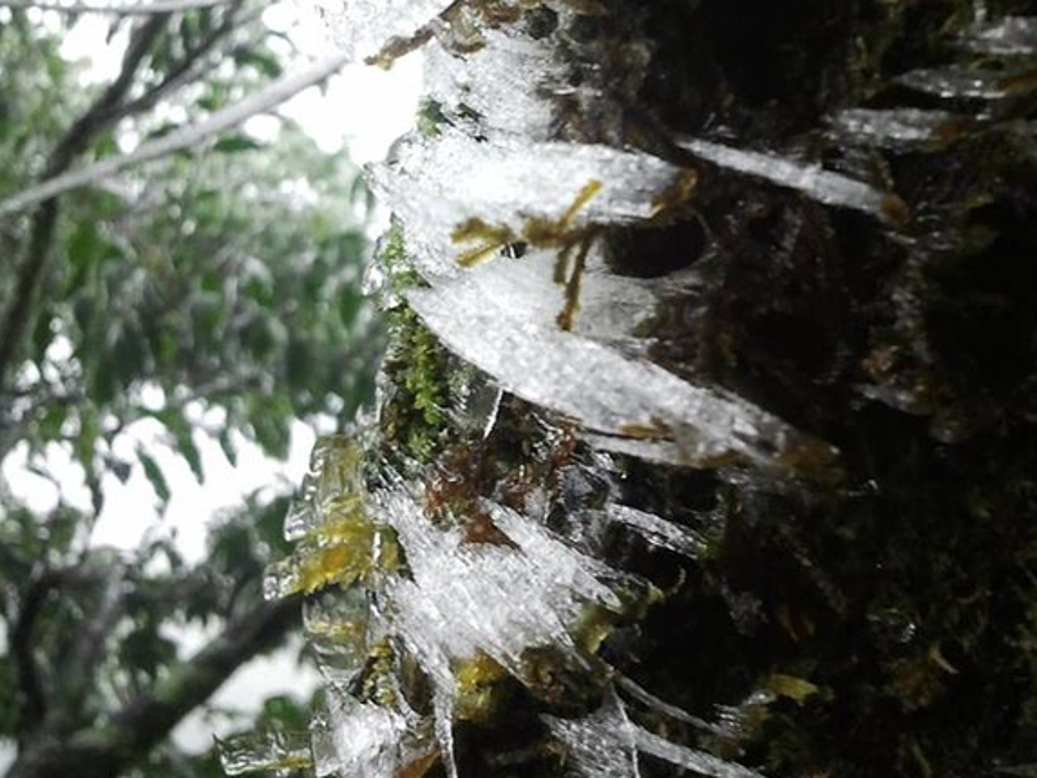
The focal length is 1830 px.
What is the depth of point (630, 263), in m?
0.281
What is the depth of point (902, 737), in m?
0.276
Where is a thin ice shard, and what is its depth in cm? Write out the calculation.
Pixel: (599, 379)
Edge pixels: (411, 292), (824, 455)
Apparent span = √((824 − 411)² + (455 − 292)²) = 444 px
Actual span ≈ 6.5 cm
Depth = focal length × actual span / apparent span = 1830 × 6.5 / 444 = 26.8 cm
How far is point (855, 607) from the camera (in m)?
0.276
